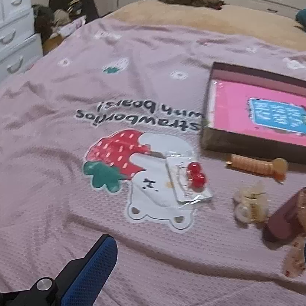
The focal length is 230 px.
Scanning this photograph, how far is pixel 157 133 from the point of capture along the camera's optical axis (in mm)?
340

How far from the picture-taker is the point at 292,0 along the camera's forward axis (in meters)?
1.846

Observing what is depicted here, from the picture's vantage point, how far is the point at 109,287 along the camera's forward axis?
0.185 m

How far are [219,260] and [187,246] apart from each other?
0.036 meters

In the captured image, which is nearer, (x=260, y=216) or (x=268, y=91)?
(x=260, y=216)

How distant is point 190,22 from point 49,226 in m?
0.907

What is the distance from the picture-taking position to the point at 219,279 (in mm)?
183

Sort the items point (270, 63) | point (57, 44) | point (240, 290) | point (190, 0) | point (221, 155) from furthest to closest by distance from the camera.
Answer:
1. point (57, 44)
2. point (190, 0)
3. point (270, 63)
4. point (221, 155)
5. point (240, 290)

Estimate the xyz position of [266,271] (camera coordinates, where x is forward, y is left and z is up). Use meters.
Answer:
(0.176, -0.103, -0.114)

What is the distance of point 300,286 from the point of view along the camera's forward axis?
161 mm

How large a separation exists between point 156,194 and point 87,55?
452 millimetres

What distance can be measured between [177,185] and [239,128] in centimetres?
15.6

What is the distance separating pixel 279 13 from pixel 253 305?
2.902 meters

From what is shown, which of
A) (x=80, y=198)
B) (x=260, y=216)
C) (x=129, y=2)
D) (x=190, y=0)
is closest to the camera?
(x=260, y=216)

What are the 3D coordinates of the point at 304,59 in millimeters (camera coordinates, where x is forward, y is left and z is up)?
(552, -444, 307)

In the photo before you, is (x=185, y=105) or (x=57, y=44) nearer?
(x=185, y=105)

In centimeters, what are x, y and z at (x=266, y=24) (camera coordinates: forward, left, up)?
(99.6, -56.5, 72.7)

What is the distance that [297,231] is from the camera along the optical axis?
20.2cm

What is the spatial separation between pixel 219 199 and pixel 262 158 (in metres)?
0.100

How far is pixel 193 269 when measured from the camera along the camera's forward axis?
0.192 m

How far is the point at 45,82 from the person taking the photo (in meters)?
0.452

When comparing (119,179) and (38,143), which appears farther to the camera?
(38,143)

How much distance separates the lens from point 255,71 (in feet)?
1.404
